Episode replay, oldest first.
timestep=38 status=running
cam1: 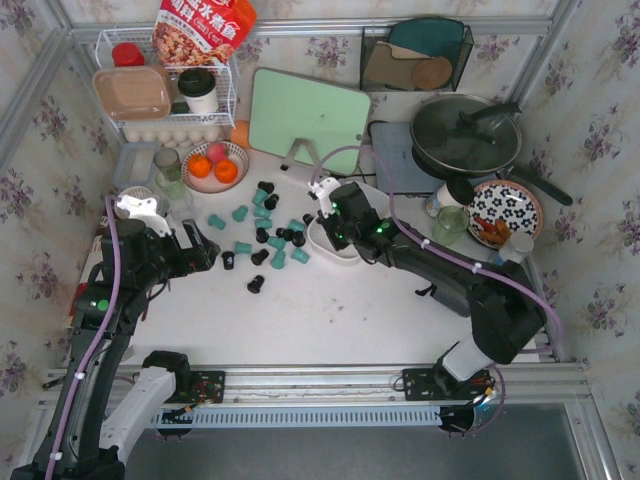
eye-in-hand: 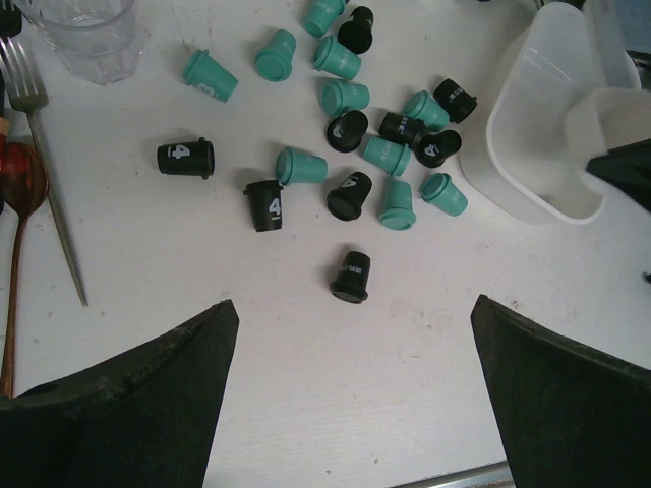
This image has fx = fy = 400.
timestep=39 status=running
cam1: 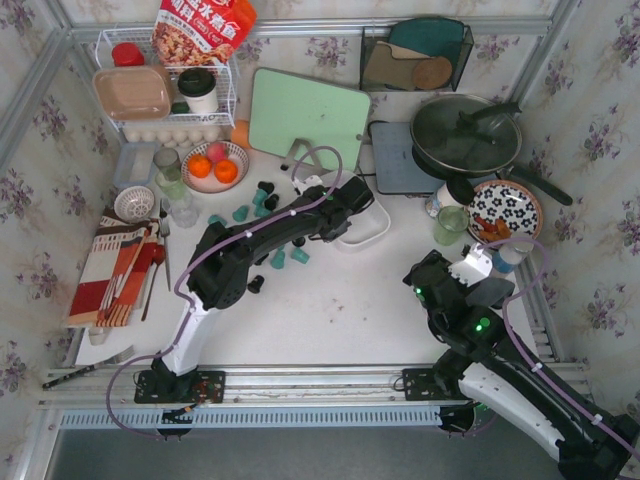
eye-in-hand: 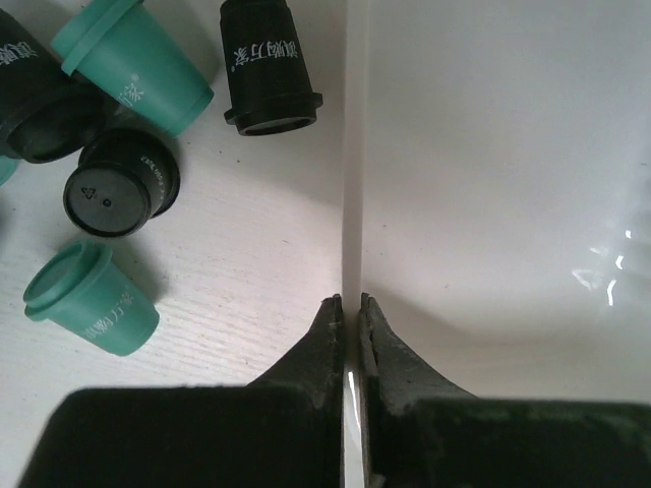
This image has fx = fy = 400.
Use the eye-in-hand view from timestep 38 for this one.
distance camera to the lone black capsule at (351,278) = 36.4 cm.
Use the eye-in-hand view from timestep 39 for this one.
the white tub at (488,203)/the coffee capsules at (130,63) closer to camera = The coffee capsules.
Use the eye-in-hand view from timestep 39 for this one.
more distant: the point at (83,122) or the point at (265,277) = The point at (265,277).
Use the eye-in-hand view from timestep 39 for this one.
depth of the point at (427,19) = 15.7 cm.
